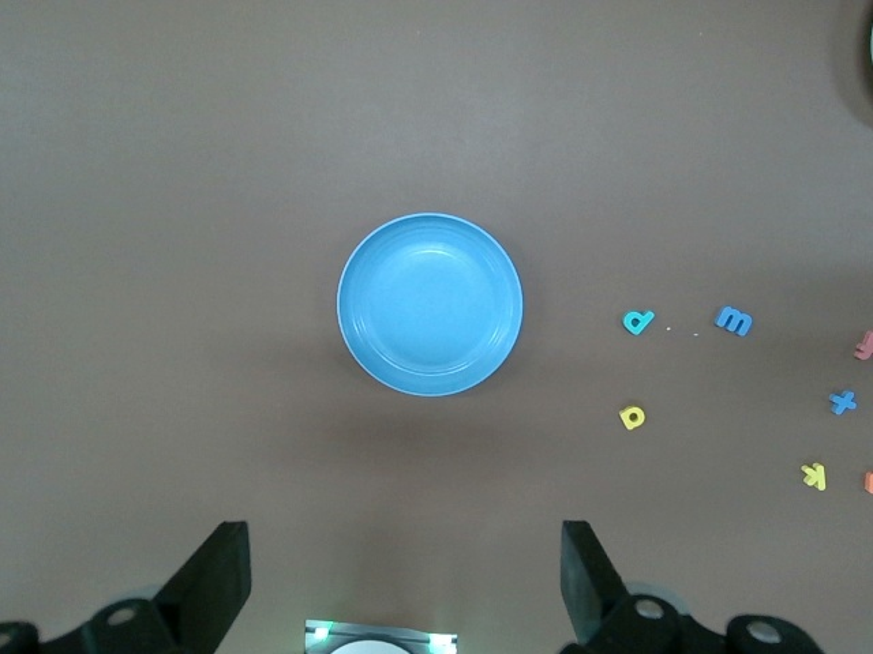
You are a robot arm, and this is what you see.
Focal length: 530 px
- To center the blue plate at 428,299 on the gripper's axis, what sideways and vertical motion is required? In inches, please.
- It's 0.1 inches left and 2.5 inches up in the gripper's frame.
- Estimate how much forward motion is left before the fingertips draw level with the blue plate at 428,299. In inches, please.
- Around 16.6 inches forward.
